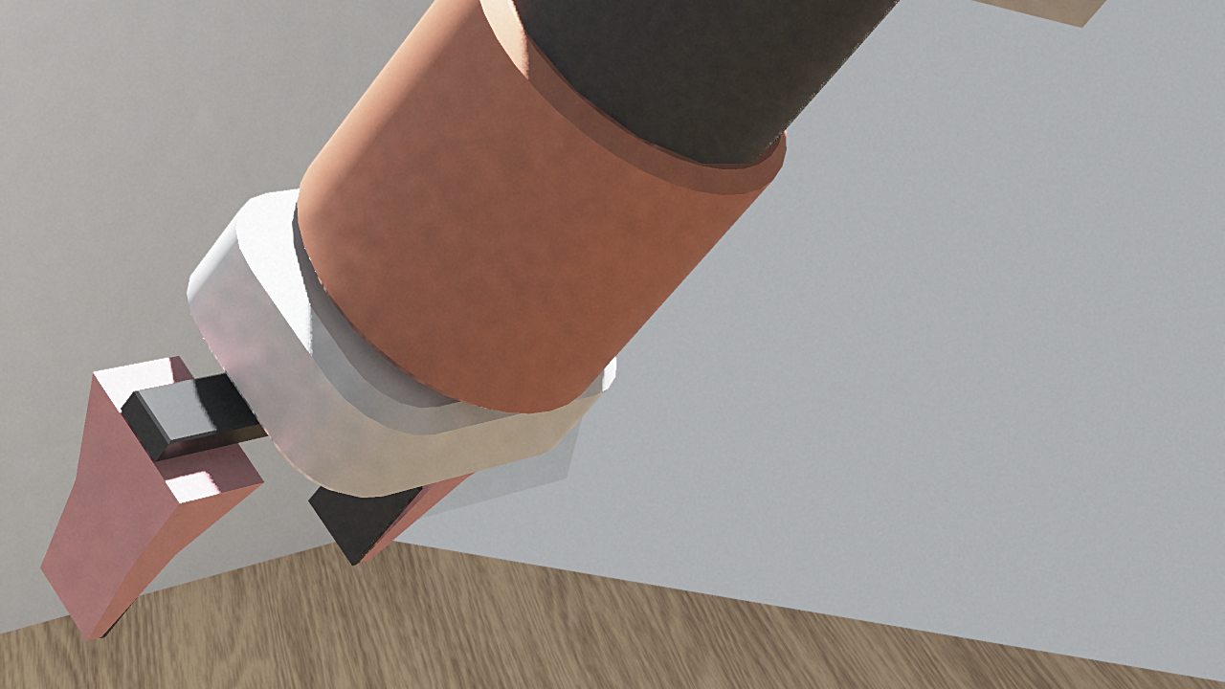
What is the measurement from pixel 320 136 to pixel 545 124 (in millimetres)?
3559

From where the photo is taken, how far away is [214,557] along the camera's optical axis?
4127 mm

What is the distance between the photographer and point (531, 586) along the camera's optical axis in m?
4.430

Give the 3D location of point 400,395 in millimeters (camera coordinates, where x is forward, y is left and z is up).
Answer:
(498, 37, -9)

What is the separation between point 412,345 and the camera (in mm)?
495

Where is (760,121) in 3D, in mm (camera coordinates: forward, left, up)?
(474, -24, 37)

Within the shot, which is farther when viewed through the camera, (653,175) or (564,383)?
(564,383)

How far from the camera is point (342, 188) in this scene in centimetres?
49.8

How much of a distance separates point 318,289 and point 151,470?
0.043 m

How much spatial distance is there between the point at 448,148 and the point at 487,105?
11 mm

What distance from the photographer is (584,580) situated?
4.516 meters

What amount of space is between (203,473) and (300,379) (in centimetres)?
2.4

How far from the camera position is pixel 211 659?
3.839 m

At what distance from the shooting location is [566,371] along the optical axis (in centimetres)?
50.4

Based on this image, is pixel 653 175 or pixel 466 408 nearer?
pixel 653 175

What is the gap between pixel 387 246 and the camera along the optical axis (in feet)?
1.609

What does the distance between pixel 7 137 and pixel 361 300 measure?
9.900ft

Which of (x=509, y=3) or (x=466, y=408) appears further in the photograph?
(x=466, y=408)

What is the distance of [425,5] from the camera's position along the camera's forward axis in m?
4.113

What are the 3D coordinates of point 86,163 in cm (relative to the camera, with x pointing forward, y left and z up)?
(357.2, 65.3, 22.5)

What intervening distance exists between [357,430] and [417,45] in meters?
0.067
